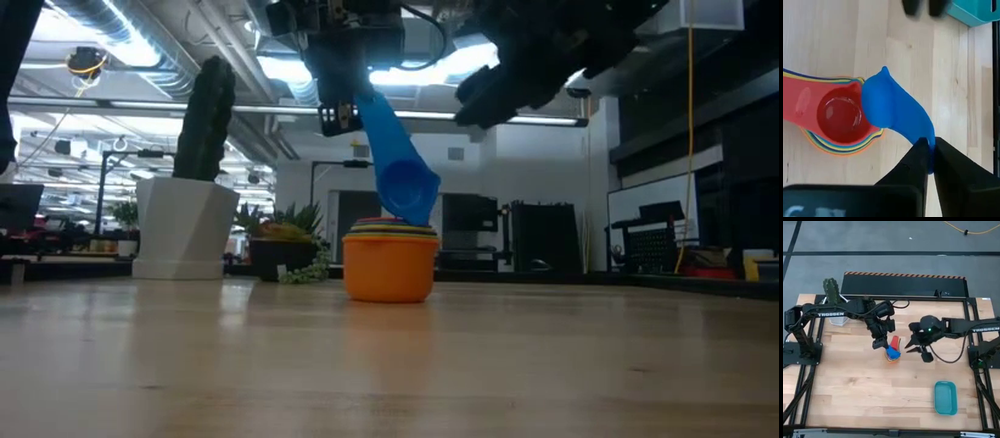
Query: How far apart are the fingertips and the red cup at (839, 114)?
Result: 0.131 meters
